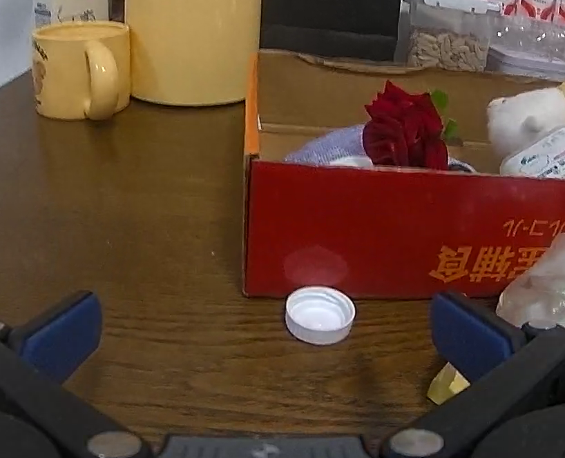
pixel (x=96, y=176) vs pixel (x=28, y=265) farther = Pixel (x=96, y=176)
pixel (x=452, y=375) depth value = 18 centimeters
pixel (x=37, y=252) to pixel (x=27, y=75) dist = 39 centimeters
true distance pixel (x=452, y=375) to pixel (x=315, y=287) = 7 centimeters
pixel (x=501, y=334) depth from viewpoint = 11 centimeters
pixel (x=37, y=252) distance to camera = 25 centimeters
